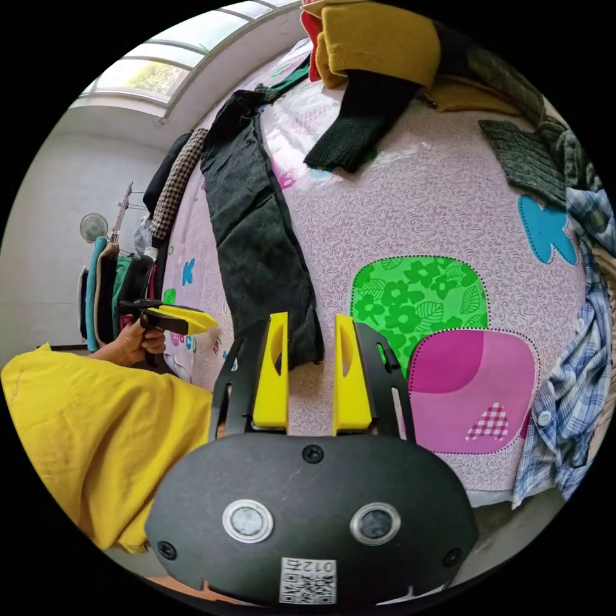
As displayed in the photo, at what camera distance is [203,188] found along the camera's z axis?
0.48 metres

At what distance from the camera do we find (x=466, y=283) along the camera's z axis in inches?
5.13

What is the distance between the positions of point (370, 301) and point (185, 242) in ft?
2.10

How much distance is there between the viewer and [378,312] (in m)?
0.18

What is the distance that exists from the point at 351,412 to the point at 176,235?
2.869 feet

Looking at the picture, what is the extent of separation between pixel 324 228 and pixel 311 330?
0.432ft

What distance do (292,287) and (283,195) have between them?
16.5 cm

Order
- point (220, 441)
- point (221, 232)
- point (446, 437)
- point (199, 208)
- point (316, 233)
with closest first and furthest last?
point (220, 441) < point (446, 437) < point (316, 233) < point (221, 232) < point (199, 208)

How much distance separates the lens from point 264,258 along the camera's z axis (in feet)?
0.83

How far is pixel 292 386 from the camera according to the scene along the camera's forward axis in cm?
23.3

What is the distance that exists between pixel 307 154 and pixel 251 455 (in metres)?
0.37

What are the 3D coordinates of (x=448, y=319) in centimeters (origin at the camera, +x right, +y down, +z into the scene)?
(13.3, 0.6, 14.0)

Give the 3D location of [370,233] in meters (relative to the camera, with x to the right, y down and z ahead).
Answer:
(0.071, -0.090, 0.185)

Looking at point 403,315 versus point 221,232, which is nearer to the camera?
point 403,315

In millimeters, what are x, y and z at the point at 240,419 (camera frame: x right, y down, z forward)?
(-26, 40, 57)

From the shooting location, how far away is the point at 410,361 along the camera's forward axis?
15.6cm

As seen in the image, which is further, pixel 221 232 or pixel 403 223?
pixel 221 232

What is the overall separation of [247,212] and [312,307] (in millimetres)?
222

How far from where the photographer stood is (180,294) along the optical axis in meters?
0.50

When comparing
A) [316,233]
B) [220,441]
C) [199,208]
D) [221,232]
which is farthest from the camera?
[199,208]

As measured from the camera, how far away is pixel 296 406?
0.23m

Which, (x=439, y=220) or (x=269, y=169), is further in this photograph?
(x=269, y=169)

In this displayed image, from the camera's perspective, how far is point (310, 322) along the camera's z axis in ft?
0.67
